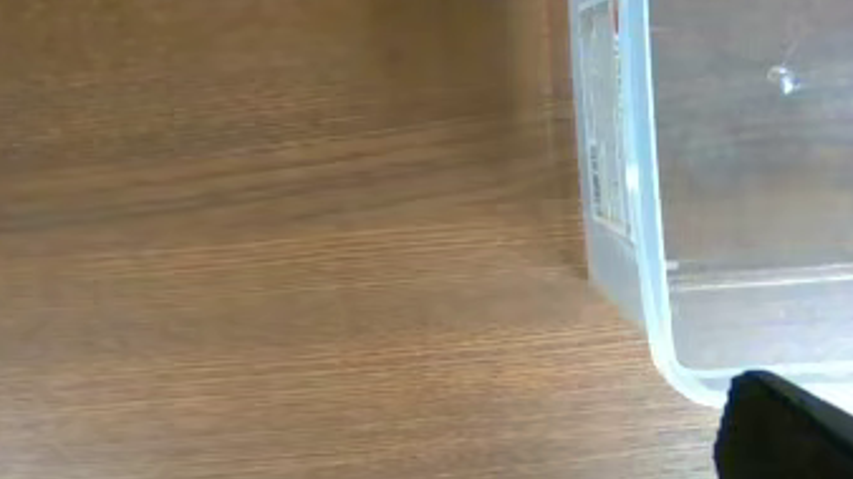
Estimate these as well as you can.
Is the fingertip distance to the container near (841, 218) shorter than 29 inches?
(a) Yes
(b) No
(a)
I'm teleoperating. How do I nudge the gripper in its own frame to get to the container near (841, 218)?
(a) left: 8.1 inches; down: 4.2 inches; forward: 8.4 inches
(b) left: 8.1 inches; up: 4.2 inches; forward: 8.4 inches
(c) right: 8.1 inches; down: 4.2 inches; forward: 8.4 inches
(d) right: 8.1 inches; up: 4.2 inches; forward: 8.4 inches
(c)
